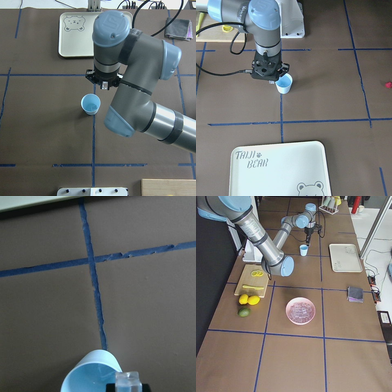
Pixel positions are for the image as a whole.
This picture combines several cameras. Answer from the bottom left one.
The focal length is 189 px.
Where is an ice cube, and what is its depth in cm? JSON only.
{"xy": [127, 379], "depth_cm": 14.6}
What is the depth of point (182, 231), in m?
0.29
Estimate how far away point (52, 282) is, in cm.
29.3
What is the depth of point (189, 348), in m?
0.29
